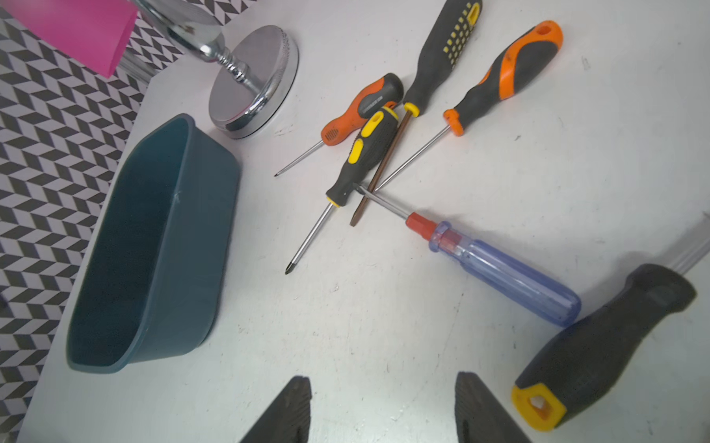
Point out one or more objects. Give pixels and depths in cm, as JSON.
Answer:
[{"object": "blue-handled screwdriver", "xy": [500, 272], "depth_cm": 13.6}]

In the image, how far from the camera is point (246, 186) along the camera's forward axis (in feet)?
1.00

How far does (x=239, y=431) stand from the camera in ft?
0.68

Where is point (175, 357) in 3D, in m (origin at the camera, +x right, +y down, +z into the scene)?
(-0.186, 0.133, 0.276)

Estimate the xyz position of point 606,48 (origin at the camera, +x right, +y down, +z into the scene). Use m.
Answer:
(0.152, -0.098, 0.157)

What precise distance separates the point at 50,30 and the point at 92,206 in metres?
0.37

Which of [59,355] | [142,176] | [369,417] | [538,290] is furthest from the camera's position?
[59,355]

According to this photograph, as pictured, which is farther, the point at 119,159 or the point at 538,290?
the point at 119,159

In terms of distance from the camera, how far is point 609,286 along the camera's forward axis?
12.3 centimetres

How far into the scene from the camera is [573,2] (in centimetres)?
17.6

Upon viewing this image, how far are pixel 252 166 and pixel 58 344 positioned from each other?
1.481ft

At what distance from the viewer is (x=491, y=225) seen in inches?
6.27

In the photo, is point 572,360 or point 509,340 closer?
point 572,360

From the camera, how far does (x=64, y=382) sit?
38.1 centimetres

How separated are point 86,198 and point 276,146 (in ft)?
1.60

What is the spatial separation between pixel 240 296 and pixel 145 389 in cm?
15.7

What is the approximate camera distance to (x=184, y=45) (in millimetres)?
291

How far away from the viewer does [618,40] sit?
155mm
